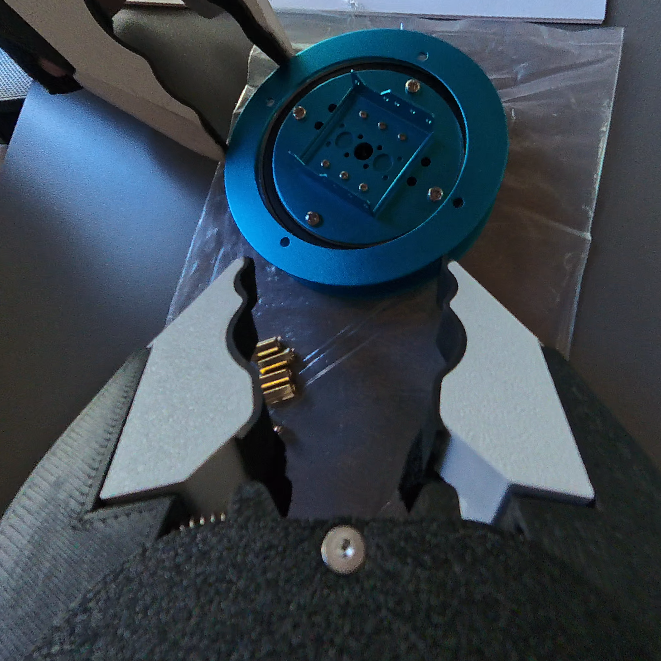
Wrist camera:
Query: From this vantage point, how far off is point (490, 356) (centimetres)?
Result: 8.6 cm.
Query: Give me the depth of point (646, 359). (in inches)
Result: 5.4 in.
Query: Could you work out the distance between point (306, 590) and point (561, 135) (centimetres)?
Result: 18.9 cm.
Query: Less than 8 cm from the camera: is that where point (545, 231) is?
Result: No.
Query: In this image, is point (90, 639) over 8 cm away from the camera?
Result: No.
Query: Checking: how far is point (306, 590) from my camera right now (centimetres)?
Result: 5.0 cm.
